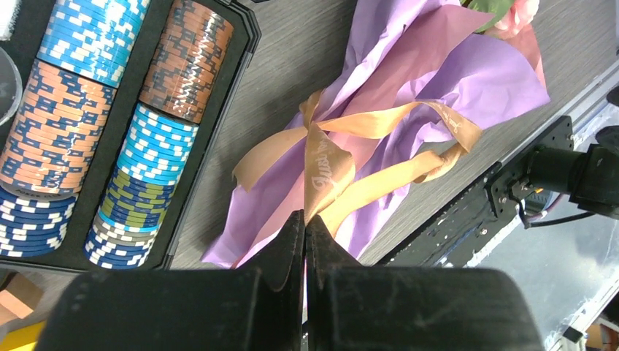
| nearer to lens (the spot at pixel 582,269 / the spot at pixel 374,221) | The spot at pixel 374,221. |
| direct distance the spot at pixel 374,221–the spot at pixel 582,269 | 64.9 centimeters. |
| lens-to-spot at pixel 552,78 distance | 46.8 centimeters. |
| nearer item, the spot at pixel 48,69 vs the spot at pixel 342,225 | The spot at pixel 48,69. |
